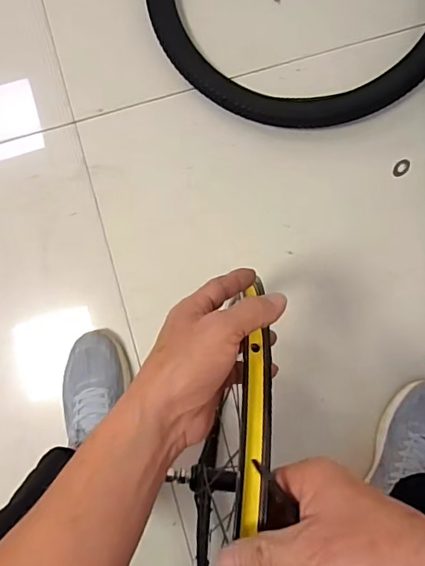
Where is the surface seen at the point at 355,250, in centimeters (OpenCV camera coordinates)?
(24.3, -5.7, 81.3)

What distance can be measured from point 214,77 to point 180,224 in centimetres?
24.7

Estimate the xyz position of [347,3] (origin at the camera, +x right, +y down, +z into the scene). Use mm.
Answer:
(234, -486, 813)

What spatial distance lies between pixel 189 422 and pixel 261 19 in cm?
71.8

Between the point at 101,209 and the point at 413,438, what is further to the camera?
the point at 101,209

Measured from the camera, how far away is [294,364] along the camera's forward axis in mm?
815

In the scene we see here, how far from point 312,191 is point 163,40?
34.8 cm

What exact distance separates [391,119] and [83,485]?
0.728 metres

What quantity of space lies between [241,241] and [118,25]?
0.433 m

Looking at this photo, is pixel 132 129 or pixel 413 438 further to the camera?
pixel 132 129

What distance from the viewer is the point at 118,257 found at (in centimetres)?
80.7

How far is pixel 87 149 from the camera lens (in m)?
0.808

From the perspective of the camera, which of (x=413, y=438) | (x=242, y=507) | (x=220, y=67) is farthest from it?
(x=220, y=67)

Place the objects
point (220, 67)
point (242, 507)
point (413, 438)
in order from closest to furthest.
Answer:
point (242, 507) < point (413, 438) < point (220, 67)

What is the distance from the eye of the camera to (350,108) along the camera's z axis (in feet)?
2.535

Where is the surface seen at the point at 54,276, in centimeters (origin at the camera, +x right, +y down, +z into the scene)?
(-26.8, -1.3, 82.1)

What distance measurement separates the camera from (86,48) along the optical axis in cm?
81.7

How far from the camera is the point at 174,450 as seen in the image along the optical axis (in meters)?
0.327

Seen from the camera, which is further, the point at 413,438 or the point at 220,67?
the point at 220,67

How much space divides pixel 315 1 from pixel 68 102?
45.3cm

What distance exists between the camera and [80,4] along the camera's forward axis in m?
0.824

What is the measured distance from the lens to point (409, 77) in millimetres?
751

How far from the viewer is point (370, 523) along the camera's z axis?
0.283 m
